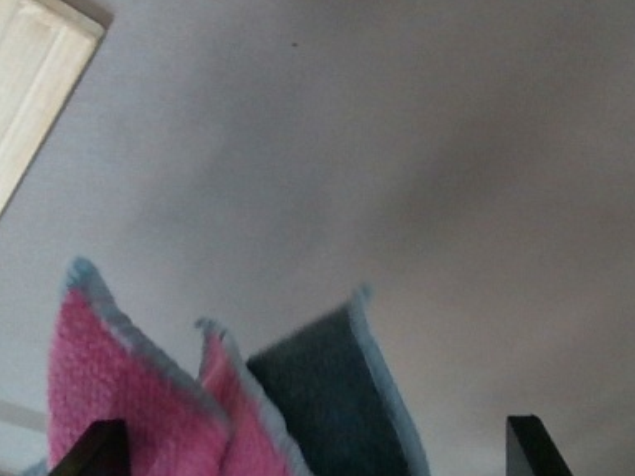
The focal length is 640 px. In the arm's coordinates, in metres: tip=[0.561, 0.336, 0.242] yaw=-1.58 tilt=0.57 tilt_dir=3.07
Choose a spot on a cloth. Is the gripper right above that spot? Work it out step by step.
Cloth: pixel (251, 471)
Going straight down, the gripper lands at: (319, 425)
Gap right in the image ≈ -0.015 m
Gap up in the image ≈ -0.002 m
Image right, in the arm's axes = (cos(yaw), sin(yaw)) = (cos(-1.58), sin(-1.58)) = (-0.009, -1.000)
Image up, in the arm's axes = (-sin(yaw), cos(yaw)) = (1.000, -0.009)
Move = gap right × image right + gap up × image up = -0.015 × (-0.009, -1.000) + (-0.002) × (1.000, -0.009) = (-0.002, 0.015) m
Target = tip + move = (0.561, 0.336) + (-0.002, 0.015) = (0.559, 0.351) m
Distance to move = √((-0.002)² + 0.015²) = 0.015 m
Lined up (within 0.02 m)? 0.015 < 0.02, so yes
